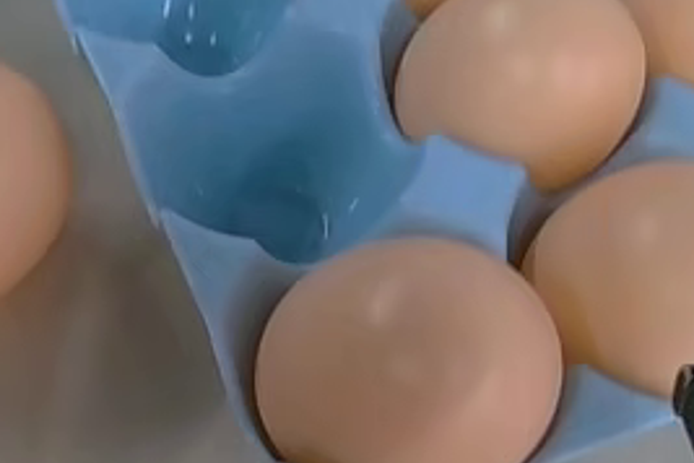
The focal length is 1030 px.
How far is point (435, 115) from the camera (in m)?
0.176
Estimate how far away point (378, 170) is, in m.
0.182
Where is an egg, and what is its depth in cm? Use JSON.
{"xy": [523, 68], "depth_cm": 16.9}
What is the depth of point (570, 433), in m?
0.152
